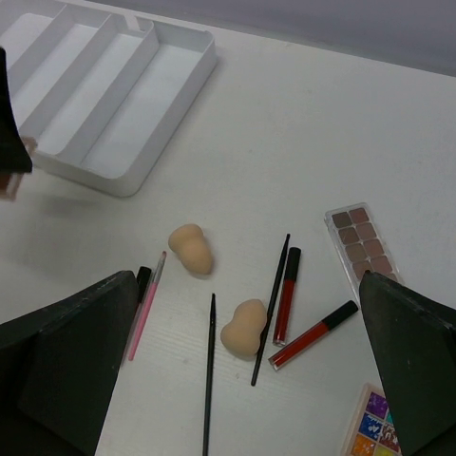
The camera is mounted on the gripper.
For someone standing behind the camera and looking the same way, is the multicoloured palette at pixel (377, 432) to their left or right?
Options: right | left
right
With the camera's rightward direction counted as positive, is the sideways correction the gripper needs to line up with the multicoloured palette at pixel (377, 432) positive or negative?
Options: positive | negative
positive
